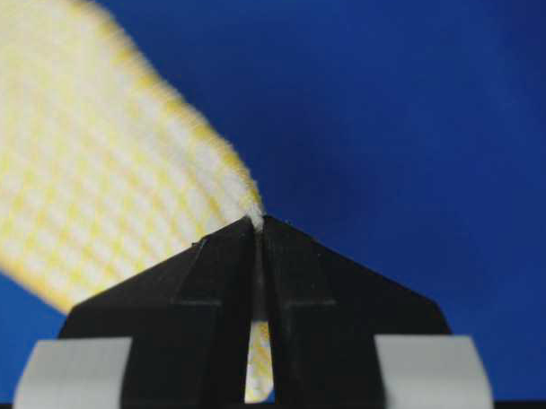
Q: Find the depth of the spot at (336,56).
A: Depth: 30.6cm.
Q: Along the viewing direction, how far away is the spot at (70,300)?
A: I'd say 26.3cm.
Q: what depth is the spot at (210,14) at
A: That's 31.4cm.
